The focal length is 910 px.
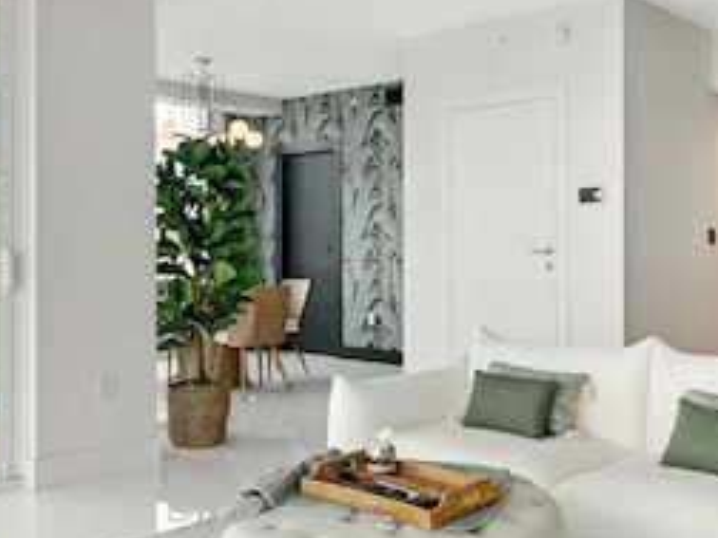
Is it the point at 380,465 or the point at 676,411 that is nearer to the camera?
the point at 380,465

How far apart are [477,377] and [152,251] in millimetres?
2172

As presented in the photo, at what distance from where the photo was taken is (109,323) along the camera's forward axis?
201 inches

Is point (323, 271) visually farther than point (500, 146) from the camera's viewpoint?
Yes

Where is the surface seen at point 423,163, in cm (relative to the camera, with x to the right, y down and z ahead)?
(50, -80, 688)

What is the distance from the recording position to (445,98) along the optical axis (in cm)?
671

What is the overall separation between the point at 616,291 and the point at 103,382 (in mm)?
3145

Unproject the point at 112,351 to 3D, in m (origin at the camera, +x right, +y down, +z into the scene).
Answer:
(-1.35, 0.46, 5.13)

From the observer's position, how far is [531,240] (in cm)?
619

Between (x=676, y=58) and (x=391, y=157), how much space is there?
3533mm

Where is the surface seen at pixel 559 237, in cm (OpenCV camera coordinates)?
(136, -21, 603)

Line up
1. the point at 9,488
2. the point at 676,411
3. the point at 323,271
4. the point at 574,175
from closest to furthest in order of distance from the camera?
1. the point at 676,411
2. the point at 9,488
3. the point at 574,175
4. the point at 323,271

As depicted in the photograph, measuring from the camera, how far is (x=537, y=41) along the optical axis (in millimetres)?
6125

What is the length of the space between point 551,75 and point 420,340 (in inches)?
87.2

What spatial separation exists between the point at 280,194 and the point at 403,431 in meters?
6.75

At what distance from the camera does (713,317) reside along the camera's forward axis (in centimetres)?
663

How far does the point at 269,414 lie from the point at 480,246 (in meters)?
2.02

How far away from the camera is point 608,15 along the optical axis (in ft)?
18.8

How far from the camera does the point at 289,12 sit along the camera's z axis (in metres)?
6.28

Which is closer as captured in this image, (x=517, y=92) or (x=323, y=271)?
(x=517, y=92)

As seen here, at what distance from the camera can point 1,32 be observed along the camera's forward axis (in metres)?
4.82

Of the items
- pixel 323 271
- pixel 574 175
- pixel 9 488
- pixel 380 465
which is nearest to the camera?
pixel 380 465

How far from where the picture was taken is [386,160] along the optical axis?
9230 millimetres
